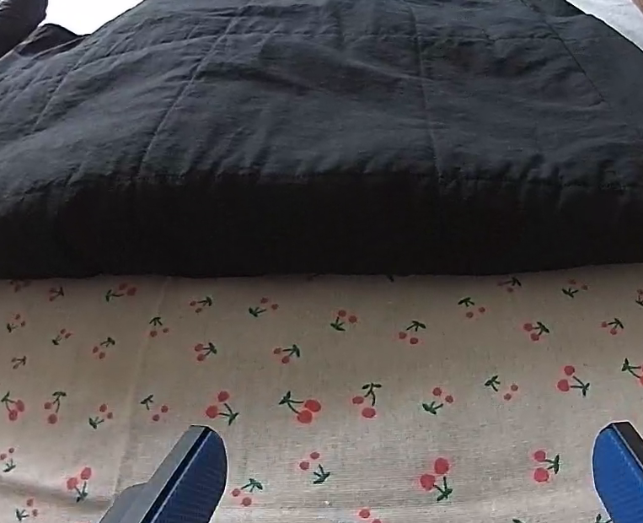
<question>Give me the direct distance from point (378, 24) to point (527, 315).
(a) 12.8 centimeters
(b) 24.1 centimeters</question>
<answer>b</answer>
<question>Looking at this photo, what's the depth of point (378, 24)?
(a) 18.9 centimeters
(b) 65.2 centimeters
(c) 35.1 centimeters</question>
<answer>c</answer>
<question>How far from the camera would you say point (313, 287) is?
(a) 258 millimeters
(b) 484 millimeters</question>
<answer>a</answer>
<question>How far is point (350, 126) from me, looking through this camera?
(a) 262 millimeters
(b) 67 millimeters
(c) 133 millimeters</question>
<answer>a</answer>
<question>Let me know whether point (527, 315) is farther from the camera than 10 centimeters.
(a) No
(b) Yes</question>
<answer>b</answer>
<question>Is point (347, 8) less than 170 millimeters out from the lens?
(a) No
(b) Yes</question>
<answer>a</answer>
